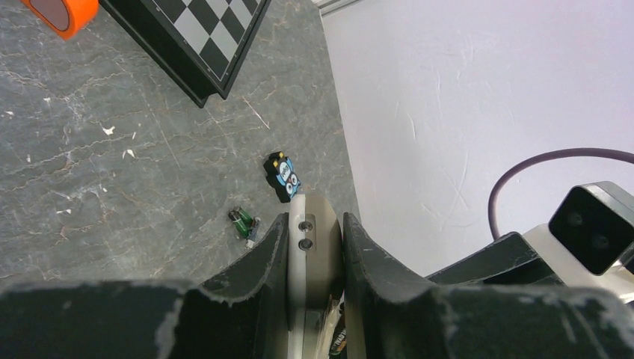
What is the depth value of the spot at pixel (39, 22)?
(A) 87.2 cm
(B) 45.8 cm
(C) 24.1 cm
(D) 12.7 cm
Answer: (C) 24.1 cm
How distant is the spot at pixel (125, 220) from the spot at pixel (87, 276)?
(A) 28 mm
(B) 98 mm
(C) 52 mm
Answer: (C) 52 mm
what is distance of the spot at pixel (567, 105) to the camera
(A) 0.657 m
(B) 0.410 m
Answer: (A) 0.657 m
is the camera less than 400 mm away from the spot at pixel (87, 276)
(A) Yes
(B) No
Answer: (A) Yes
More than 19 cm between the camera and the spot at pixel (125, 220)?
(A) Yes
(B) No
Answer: (A) Yes
